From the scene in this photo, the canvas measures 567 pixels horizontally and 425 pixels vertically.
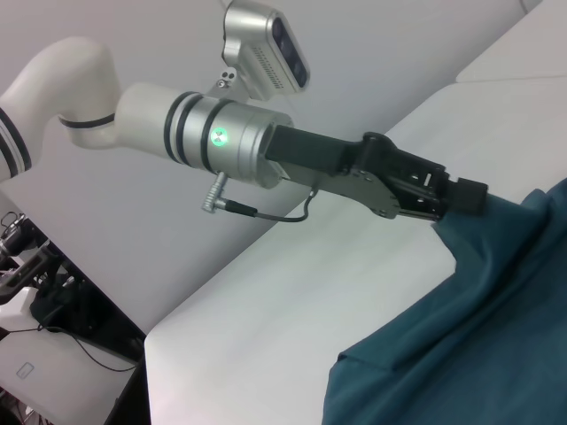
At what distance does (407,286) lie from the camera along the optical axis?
1.575 feet

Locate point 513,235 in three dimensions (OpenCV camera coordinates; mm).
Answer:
(161, 15, 388)

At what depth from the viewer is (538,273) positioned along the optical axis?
37.3 centimetres

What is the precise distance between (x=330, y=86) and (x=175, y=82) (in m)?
0.239

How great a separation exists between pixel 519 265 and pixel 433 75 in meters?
0.559

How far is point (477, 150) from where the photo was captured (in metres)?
0.600

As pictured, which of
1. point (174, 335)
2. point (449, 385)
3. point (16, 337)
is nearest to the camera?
point (449, 385)

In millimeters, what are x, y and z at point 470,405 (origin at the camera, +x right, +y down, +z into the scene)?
(110, 115, 328)

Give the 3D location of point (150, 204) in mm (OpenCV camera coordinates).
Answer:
(-200, -14, 780)

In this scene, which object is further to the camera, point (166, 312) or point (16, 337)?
point (16, 337)

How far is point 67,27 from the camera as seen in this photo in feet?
2.294

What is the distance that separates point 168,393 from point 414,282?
0.309 metres

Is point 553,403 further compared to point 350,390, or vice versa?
point 350,390

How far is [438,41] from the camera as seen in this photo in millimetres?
864

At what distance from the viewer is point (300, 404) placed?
0.446 metres

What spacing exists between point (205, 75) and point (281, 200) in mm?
225

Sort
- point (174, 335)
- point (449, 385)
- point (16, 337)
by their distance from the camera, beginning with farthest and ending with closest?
point (16, 337)
point (174, 335)
point (449, 385)

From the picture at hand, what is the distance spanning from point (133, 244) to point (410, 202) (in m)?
0.508

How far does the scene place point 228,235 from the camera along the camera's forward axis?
83.7 cm

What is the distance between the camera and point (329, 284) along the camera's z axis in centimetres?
57.0

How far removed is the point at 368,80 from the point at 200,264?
1.288 ft

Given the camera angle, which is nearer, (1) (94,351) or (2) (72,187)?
(2) (72,187)

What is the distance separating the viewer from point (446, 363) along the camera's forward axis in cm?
36.2
